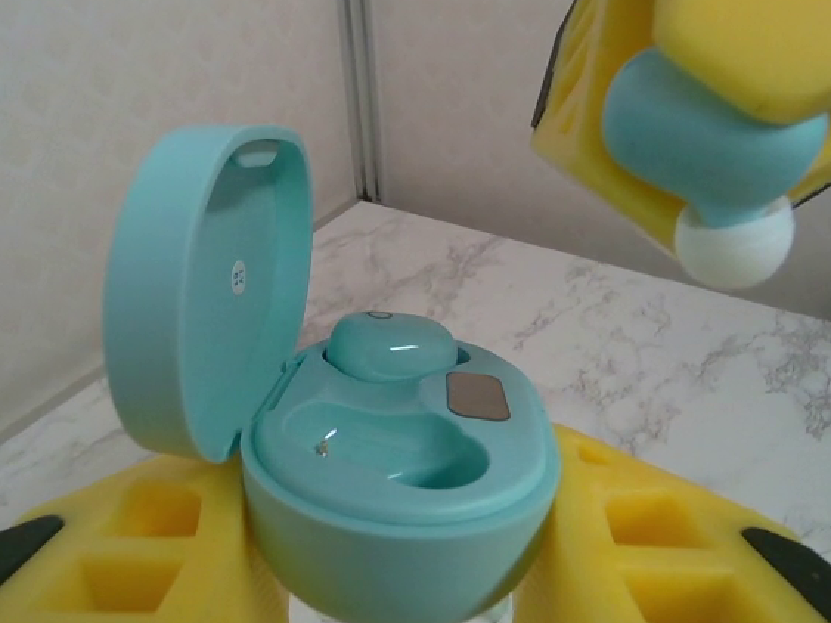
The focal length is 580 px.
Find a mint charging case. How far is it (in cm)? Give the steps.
Location: (400, 495)
Endpoints: (127, 195), (506, 593)
Span in the image = √((506 - 127)² + (593 - 195)²) = 550 px
True span ≈ 5.7 cm
Depth = focal length · true span / span in the image = 580 · 5.7 / 550 = 6.0 cm
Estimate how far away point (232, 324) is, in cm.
8.5
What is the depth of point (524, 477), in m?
0.063
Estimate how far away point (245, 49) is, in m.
0.663
